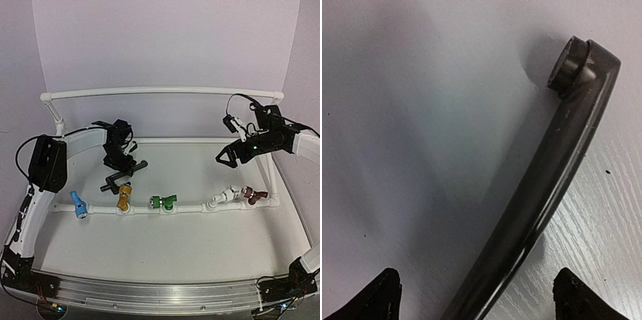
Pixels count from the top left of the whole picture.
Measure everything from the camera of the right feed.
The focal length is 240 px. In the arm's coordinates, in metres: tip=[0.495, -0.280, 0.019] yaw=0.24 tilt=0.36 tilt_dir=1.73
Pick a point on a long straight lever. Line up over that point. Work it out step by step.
Long straight lever: at (537, 200)
Spot straight below the gripper: (480, 280)
Gap right in the picture ~ 0.022 m
Gap up in the picture ~ 0.038 m
Picture right, in the arm's axes = (cos(yaw), sin(yaw)) = (cos(0.24), sin(0.24)) = (0.971, 0.238)
Picture up, in the arm's axes = (-sin(yaw), cos(yaw)) = (-0.238, 0.971)
Move = gap right * picture right + gap up * picture up = 0.022 * (0.971, 0.238) + 0.038 * (-0.238, 0.971) = (0.012, 0.042) m
Target = tip + move = (0.495, -0.280) + (0.012, 0.042) = (0.507, -0.238) m
Distance to move = sqrt(0.012**2 + 0.042**2) = 0.044 m
Lined up already (within 0.02 m)? 0.044 >= 0.02, so no
